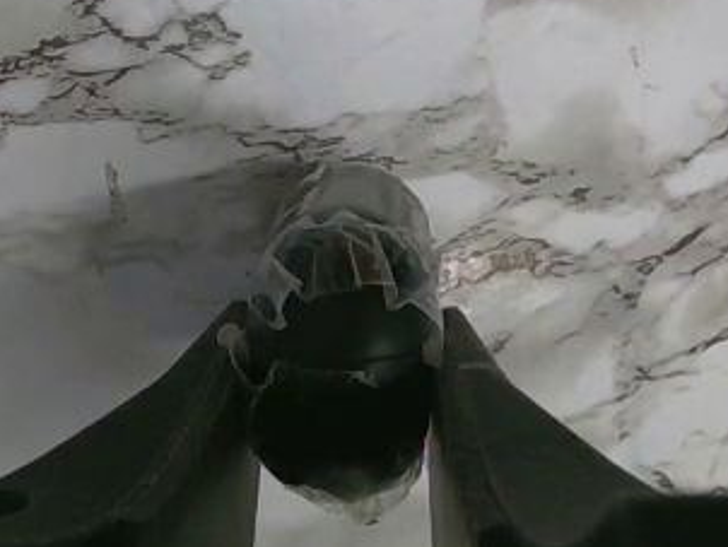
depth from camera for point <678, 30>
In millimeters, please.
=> 196 millimeters from the camera.
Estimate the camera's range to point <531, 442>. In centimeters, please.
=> Depth: 9.1 centimeters.
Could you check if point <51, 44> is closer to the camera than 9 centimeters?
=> No.
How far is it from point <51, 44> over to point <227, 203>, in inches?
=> Looks like 1.5 inches.
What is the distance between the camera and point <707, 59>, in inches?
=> Roughly 7.9 inches from the viewpoint.
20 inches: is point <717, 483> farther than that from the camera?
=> No.
